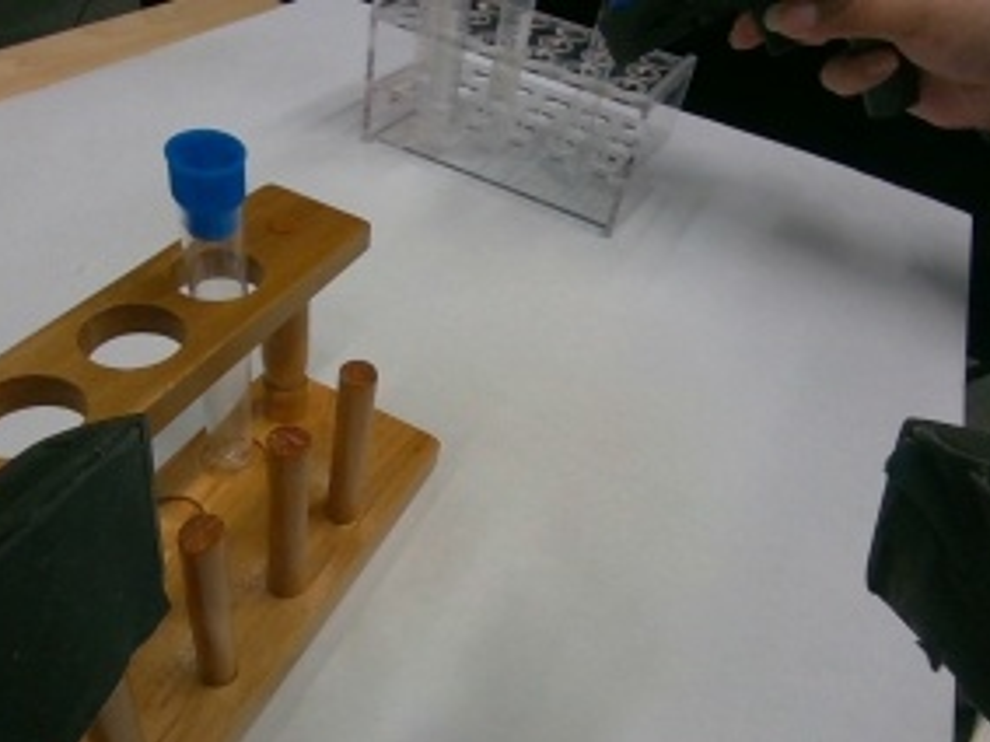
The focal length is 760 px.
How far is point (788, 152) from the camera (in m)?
0.510
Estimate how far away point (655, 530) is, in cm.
26.1
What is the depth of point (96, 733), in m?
0.139
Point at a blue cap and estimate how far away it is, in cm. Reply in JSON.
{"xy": [204, 152], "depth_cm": 15.7}
